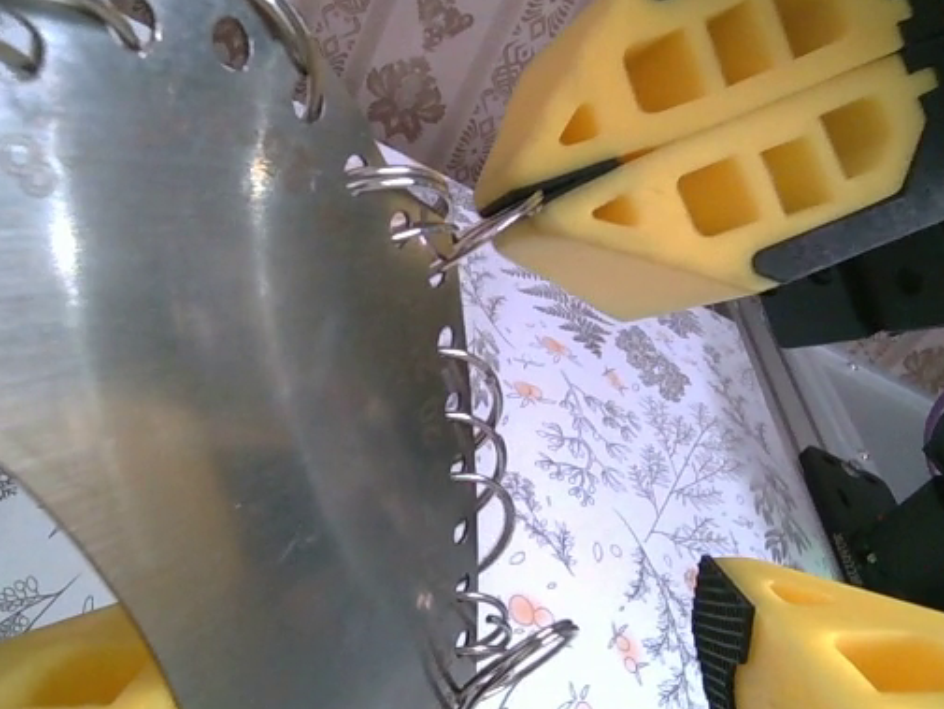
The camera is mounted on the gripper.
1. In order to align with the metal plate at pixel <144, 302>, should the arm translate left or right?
Left
